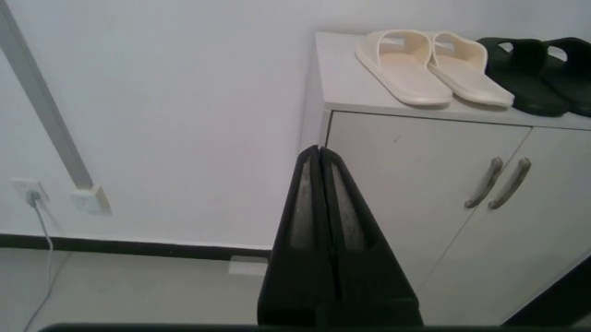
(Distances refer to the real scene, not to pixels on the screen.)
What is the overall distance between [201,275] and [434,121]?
0.916 m

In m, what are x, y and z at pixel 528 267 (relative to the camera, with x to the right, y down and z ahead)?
(0.496, 0.203, 0.606)

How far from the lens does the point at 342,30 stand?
1.962 feet

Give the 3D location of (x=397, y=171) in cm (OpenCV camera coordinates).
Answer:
(15.3, 0.1, 42.9)

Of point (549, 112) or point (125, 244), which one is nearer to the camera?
point (549, 112)

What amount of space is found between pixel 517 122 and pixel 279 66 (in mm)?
445

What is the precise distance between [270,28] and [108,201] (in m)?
0.699

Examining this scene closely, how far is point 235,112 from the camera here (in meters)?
0.708

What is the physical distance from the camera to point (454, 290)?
0.666m

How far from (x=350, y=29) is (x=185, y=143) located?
476 mm

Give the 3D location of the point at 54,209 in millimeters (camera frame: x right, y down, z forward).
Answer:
(-733, 121, 911)

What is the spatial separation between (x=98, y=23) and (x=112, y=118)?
8.57 inches

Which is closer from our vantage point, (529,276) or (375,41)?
(375,41)

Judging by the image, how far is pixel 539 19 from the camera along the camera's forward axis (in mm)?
599

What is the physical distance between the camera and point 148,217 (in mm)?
936

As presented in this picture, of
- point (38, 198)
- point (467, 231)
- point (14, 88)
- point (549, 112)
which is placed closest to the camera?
point (549, 112)

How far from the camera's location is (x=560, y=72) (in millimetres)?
458

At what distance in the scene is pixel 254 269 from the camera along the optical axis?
1.055 metres

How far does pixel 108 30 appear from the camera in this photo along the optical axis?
1.944 feet

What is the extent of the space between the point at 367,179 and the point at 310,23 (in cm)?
35.0

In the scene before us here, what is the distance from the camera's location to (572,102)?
0.396 metres

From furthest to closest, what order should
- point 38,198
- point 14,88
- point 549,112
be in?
point 38,198 > point 14,88 > point 549,112

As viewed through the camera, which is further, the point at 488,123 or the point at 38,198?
the point at 38,198
